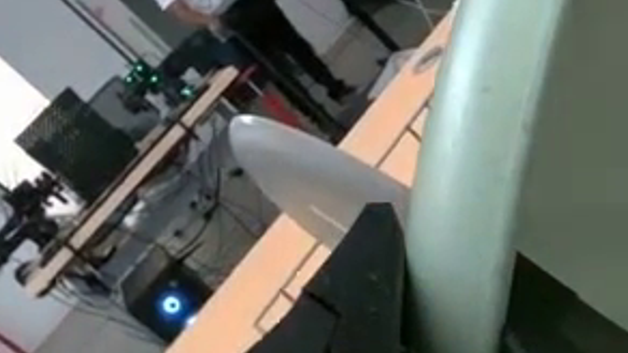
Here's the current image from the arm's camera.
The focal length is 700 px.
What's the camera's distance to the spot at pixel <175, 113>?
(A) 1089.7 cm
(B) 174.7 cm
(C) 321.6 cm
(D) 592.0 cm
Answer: C
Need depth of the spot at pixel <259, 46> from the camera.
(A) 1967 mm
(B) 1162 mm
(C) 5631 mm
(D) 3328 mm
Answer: D
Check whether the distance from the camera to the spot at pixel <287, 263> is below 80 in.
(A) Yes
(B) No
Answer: A
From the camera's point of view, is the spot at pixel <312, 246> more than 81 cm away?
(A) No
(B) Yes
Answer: B
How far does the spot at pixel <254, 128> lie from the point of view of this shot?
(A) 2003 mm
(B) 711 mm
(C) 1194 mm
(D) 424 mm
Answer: D
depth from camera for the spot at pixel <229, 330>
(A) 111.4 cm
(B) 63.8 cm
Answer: A
